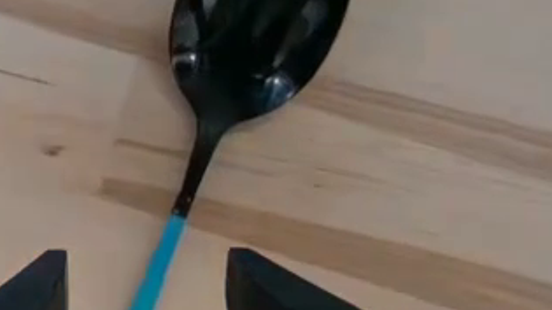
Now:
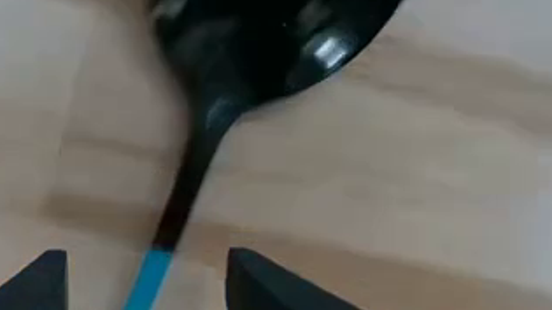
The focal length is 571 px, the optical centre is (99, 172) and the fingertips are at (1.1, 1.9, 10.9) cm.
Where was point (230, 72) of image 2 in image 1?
[222, 100]
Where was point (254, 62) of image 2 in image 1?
[238, 93]
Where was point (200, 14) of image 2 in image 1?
[202, 62]
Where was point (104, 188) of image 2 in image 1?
[138, 176]
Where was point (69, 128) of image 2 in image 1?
[118, 136]
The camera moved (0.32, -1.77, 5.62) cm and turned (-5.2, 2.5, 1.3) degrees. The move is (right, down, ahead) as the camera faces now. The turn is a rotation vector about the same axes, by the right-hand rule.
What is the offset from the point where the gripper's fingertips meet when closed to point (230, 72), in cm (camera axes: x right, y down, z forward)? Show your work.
Same point in image 1: (222, 100)
Lens distortion: small
With the camera's turn undone = (222, 100) rotated by (5.2, -2.5, -1.3) degrees = (196, 45)
Shift in x = 196 - 230 = -34 px
Pixels from centre = 196 - 99 = 97 px
Depth = (focal length * move right - pixels from centre * move ahead) / shift = (571 * 0.32 - 97 * 5.62) / (-34) = (182.72 - 545.14) / (-34) = -362.42 / (-34) = 10.7 cm
Right of the camera = (x - centre x) * depth / focal length = (230 - 99) * 10.7 / 571 = 2.5 cm
Down from the camera = (y - centre y) * depth / focal length = (72 - 172) * 10.7 / 571 = -1.9 cm
Offset = (right, down, depth) - fingertips = (2.5, -1.9, 10.7) - (1.1, 1.9, 10.9) = (1.4, -3.8, -0.2) cm
If I closed now, would that point be between the fingertips? no
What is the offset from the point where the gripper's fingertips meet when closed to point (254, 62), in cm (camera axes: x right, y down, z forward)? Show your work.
Same point in image 1: (238, 93)
Lens distortion: small
With the camera's turn undone = (238, 93) rotated by (5.2, -2.5, -1.3) degrees = (212, 37)
Shift in x = 212 - 254 = -42 px
Pixels from centre = 212 - 99 = 113 px
Depth = (focal length * move right - pixels from centre * move ahead) / shift = (571 * 0.32 - 113 * 5.62) / (-42) = (182.72 - 635.06) / (-42) = -452.34 / (-42) = 10.8 cm
Right of the camera = (x - centre x) * depth / focal length = (254 - 99) * 10.8 / 571 = 2.9 cm
Down from the camera = (y - centre y) * depth / focal length = (62 - 172) * 10.8 / 571 = -2.1 cm
Offset = (right, down, depth) - fingertips = (2.9, -2.1, 10.8) - (1.1, 1.9, 10.9) = (1.8, -4.0, -0.1) cm
If I closed now, would that point be between the fingertips? no
